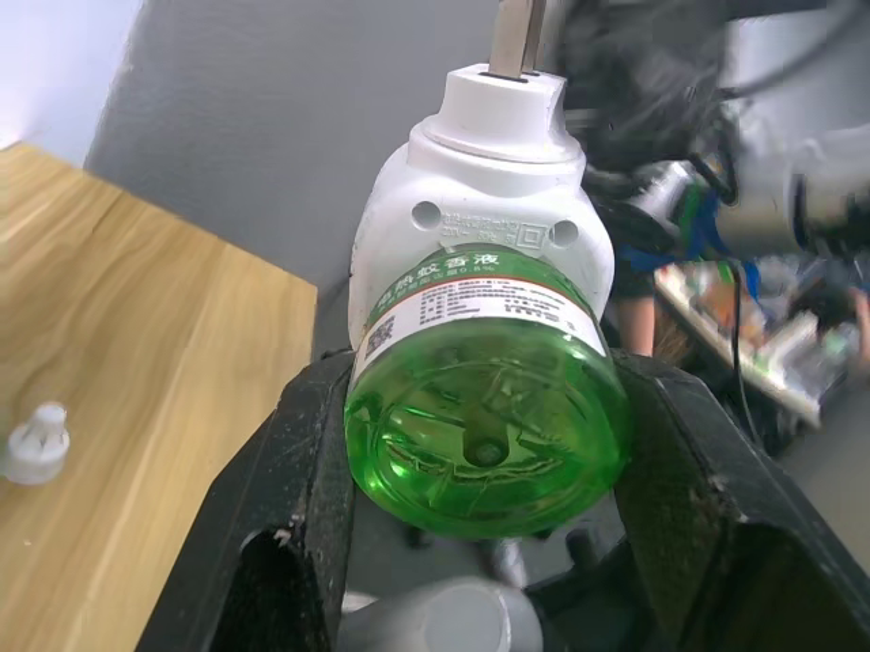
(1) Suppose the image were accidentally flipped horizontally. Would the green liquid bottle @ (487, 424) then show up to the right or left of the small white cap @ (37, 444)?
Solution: left
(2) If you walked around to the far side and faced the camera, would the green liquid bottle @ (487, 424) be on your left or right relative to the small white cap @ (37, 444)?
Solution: left
